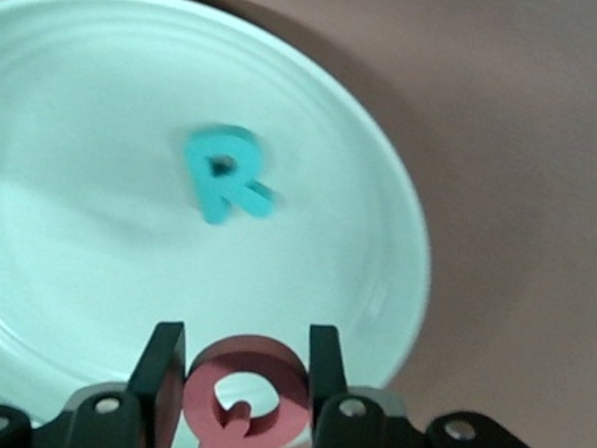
the teal letter measured width: 0.9 inches
the teal letter distance from viewpoint: 8.2 inches
